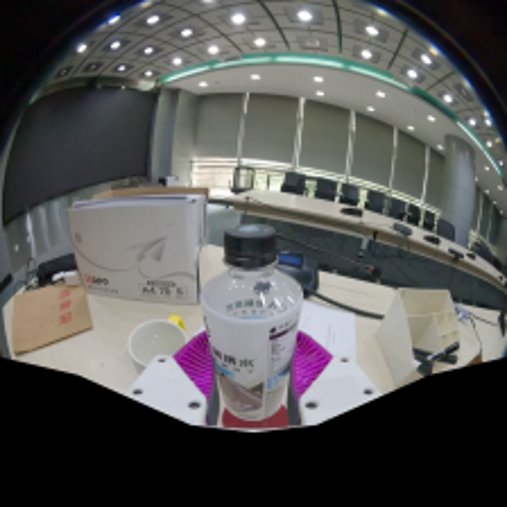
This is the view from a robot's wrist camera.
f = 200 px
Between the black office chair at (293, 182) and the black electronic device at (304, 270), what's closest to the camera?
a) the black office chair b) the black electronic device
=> b
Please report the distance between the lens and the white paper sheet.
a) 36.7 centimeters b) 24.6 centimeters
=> a
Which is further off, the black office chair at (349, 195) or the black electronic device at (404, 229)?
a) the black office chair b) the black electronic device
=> a
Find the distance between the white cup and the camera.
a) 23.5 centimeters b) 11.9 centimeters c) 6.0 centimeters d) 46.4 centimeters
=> a
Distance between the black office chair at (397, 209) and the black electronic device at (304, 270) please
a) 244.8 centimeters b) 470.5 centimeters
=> b
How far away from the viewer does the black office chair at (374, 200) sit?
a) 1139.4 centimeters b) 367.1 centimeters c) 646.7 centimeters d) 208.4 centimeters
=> b
